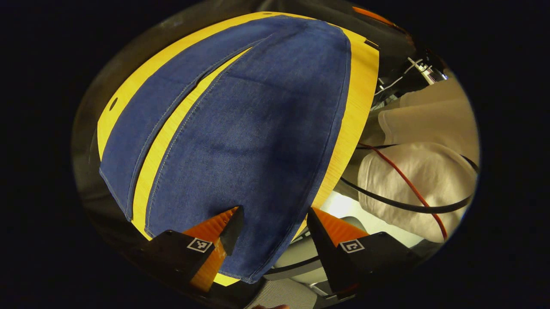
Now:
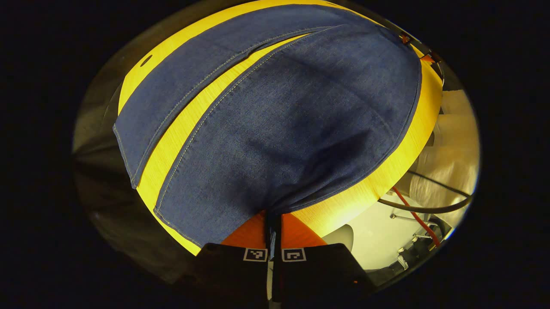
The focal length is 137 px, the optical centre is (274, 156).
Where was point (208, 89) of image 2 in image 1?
[170, 118]
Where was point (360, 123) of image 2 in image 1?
[297, 108]
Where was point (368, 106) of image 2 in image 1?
[299, 93]
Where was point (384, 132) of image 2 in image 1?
[323, 108]
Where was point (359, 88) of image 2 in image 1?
[287, 82]
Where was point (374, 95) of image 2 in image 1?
[303, 83]
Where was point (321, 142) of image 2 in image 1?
[267, 133]
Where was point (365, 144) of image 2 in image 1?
[307, 123]
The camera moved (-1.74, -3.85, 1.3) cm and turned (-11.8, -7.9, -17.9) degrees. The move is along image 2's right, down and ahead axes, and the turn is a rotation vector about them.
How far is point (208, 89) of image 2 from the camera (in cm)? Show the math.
Match in image 1: (170, 118)
Lens distortion: too large to triangulate
Depth ≈ 12.5 cm
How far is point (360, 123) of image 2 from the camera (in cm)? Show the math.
Match in image 1: (297, 108)
Lens distortion: too large to triangulate
Depth ≈ 10.9 cm
